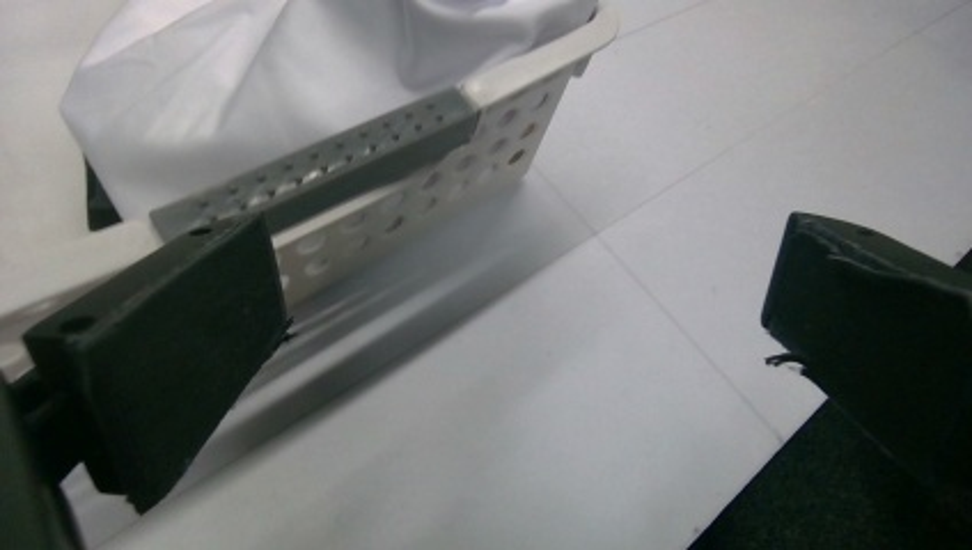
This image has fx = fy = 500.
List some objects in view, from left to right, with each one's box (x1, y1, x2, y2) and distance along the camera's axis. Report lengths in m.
1. white plastic laundry basket: [0, 7, 617, 380], 0.162 m
2. white cloth: [62, 0, 596, 218], 0.151 m

